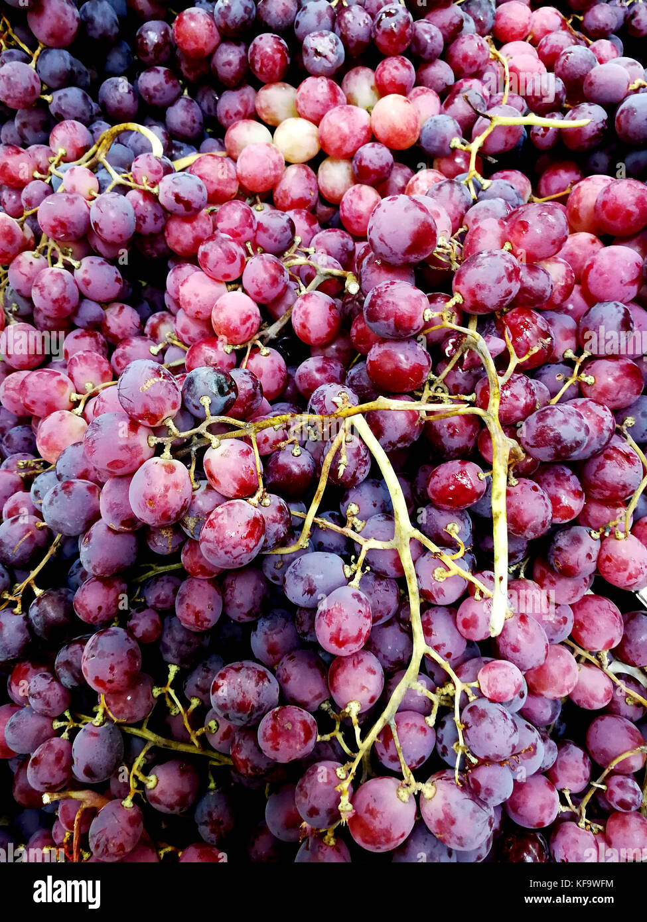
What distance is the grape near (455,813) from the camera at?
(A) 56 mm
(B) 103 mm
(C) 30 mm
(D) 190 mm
(D) 190 mm
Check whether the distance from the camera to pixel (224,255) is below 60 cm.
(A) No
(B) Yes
(B) Yes
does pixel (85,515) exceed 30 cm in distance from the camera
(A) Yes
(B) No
(B) No
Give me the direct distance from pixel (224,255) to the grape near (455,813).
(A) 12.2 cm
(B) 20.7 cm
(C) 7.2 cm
(B) 20.7 cm
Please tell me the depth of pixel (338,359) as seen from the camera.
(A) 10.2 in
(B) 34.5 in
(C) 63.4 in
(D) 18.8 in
(A) 10.2 in
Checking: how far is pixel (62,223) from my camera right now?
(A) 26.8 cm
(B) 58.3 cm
(A) 26.8 cm
